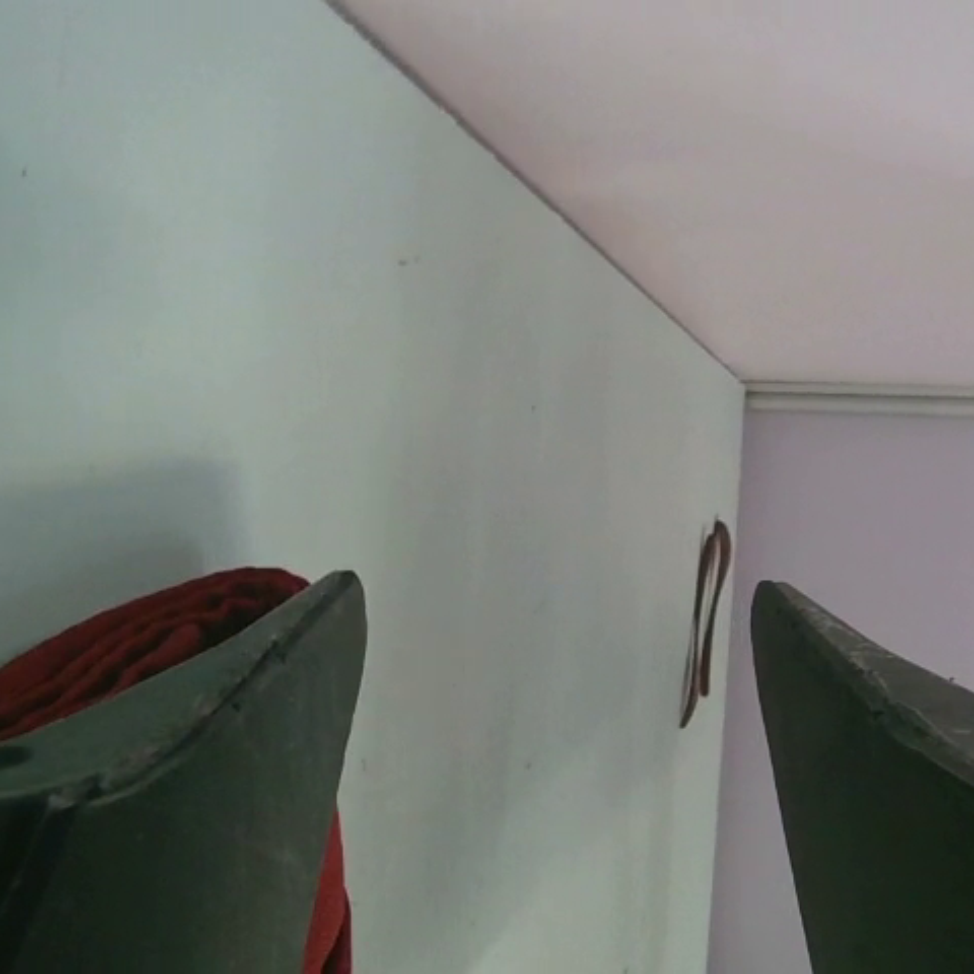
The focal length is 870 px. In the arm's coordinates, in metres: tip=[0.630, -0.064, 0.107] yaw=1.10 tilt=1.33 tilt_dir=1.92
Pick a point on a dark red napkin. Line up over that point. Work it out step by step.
Dark red napkin: at (143, 638)
Where the gripper would land: (193, 568)
Error right in the image: about -0.016 m
Error up in the image: about -0.010 m
Image right, in the arm's axes = (cos(yaw), sin(yaw)) = (cos(1.10), sin(1.10)) = (0.454, 0.891)
Image up, in the arm's axes = (-sin(yaw), cos(yaw)) = (-0.891, 0.454)
Move = error right * image right + error up * image up = -0.016 * (0.454, 0.891) + (-0.010) * (-0.891, 0.454) = (0.002, -0.019) m
New position = tip + move = (0.630, -0.064) + (0.002, -0.019) = (0.632, -0.083) m
Distance to move = sqrt(0.002^2 + (-0.019)^2) = 0.019 m
Lined up before the move (within 0.02 m)? 0.019 < 0.02, so yes
